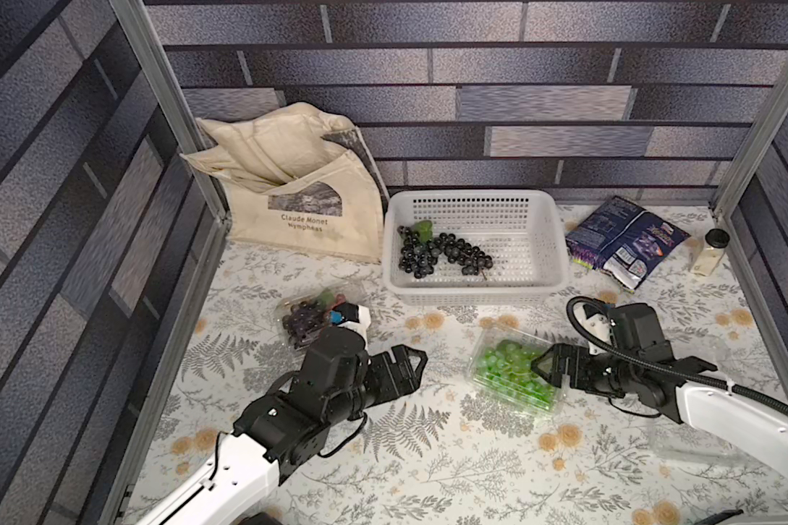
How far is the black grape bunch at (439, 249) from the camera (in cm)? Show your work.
Opposite edges: (398, 249), (480, 249)
Actual span ≈ 17.6 cm
Span in pixels = 480 - 398 = 82 px
Focal length ≈ 520 px
Depth = focal length * actual span / span in pixels = 520 * 17.6 / 82 = 111.6 cm
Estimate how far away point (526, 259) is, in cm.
113.5
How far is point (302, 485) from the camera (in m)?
0.840
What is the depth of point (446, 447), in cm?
88.0
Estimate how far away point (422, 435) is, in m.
0.893
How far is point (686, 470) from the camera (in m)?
0.857
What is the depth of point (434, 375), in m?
0.964
